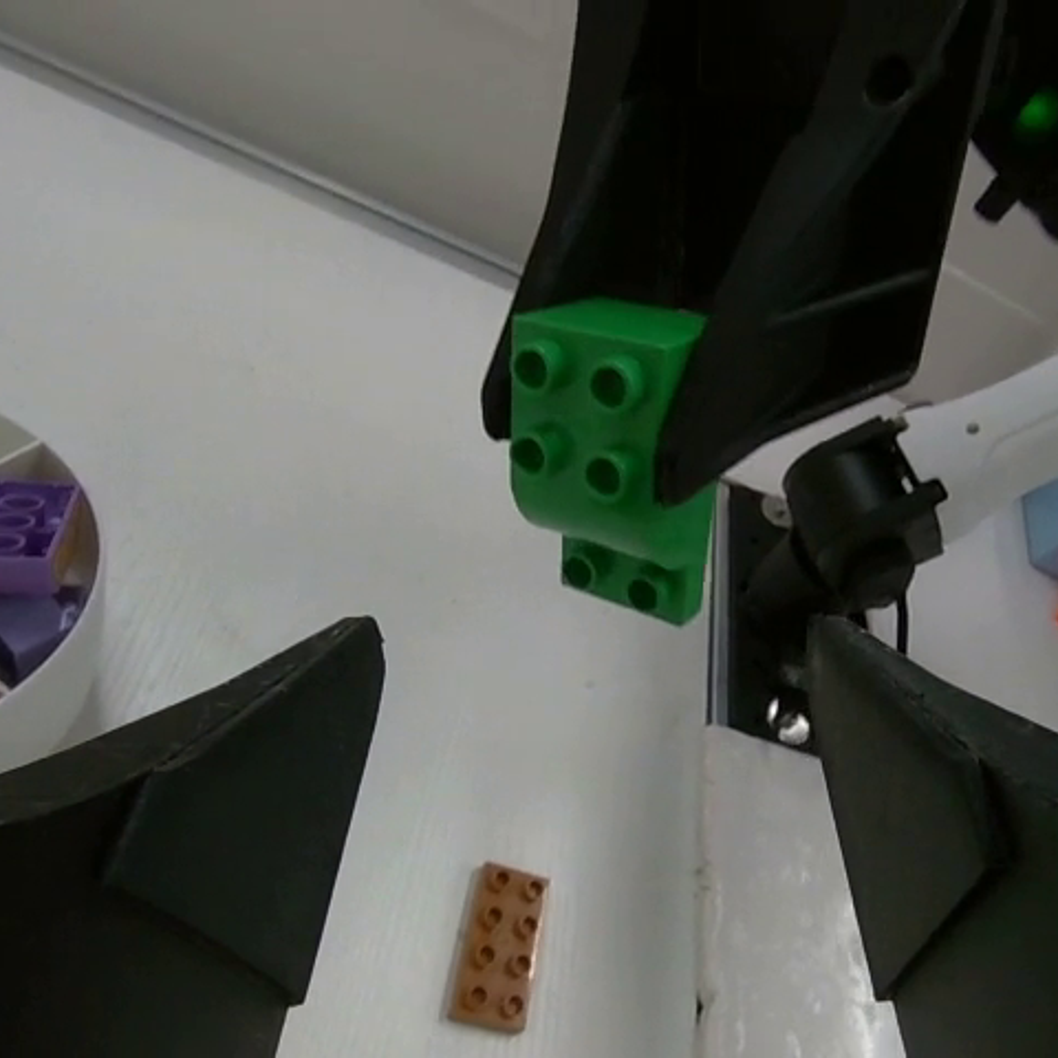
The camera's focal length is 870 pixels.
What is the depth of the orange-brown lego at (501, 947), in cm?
36.8
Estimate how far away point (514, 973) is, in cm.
36.0
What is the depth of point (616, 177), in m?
0.172
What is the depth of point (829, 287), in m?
0.172
